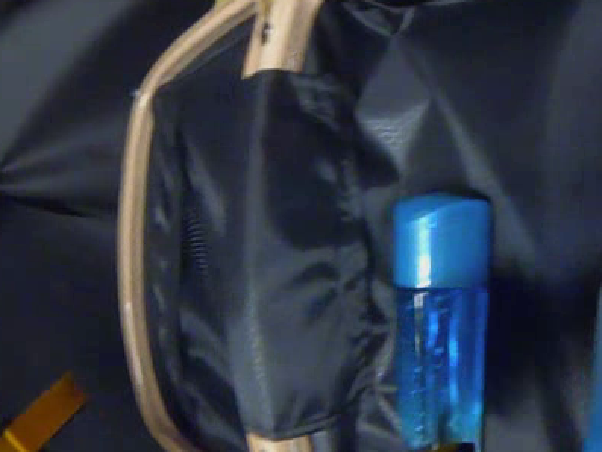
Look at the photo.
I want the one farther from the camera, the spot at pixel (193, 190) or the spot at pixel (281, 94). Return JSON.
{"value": "spot at pixel (193, 190)"}

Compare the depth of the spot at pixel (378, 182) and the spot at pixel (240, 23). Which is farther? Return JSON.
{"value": "spot at pixel (240, 23)"}

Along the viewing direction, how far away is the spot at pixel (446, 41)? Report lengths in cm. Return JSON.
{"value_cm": 19.9}

